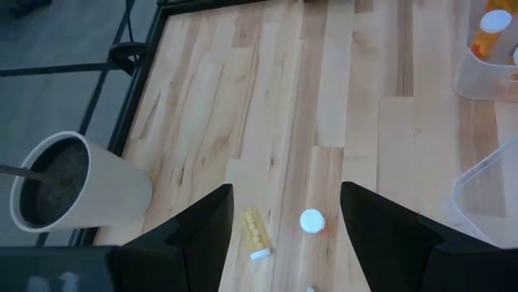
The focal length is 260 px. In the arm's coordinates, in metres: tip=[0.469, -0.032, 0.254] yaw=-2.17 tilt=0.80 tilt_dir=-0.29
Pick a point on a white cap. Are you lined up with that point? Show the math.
White cap: pixel (312, 218)
Spot straight below the gripper: (330, 239)
Gap right in the image ≈ -0.015 m
Gap up in the image ≈ 0.018 m
Image right, in the arm's axes = (cos(yaw), sin(yaw)) = (cos(-2.17), sin(-2.17)) = (-0.564, -0.826)
Image up, in the arm's axes = (-sin(yaw), cos(yaw)) = (0.826, -0.564)
Move = gap right × image right + gap up × image up = -0.015 × (-0.564, -0.826) + 0.018 × (0.826, -0.564) = (0.023, 0.002) m
New position = tip + move = (0.469, -0.032) + (0.023, 0.002) = (0.492, -0.030) m
Distance to move = √(0.023² + 0.002²) = 0.023 m
Lined up (within 0.02 m)? 0.023 ≥ 0.02, so no
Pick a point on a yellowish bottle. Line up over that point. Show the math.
Yellowish bottle: pixel (256, 235)
Spot straight below the gripper: (330, 239)
Gap right in the image ≈ -0.101 m
Gap up in the image ≈ 0.007 m
Image right, in the arm's axes = (cos(yaw), sin(yaw)) = (cos(-2.17), sin(-2.17)) = (-0.564, -0.826)
Image up, in the arm's axes = (-sin(yaw), cos(yaw)) = (0.826, -0.564)
Move = gap right × image right + gap up × image up = -0.101 × (-0.564, -0.826) + 0.007 × (0.826, -0.564) = (0.063, 0.079) m
New position = tip + move = (0.469, -0.032) + (0.063, 0.079) = (0.532, 0.047) m
Distance to move = √(0.063² + 0.079²) = 0.101 m
Lined up before the move (within 0.02 m)? 0.101 ≥ 0.02, so no
